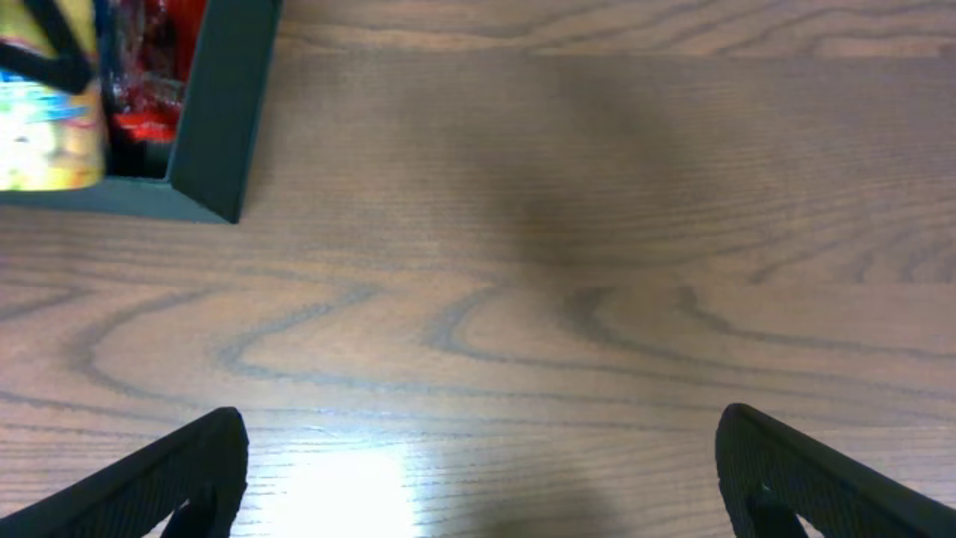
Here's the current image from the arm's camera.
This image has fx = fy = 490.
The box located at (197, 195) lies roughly 0.260 m from the fingertips.
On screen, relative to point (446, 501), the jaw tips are higher.
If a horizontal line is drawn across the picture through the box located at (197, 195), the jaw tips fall below it.
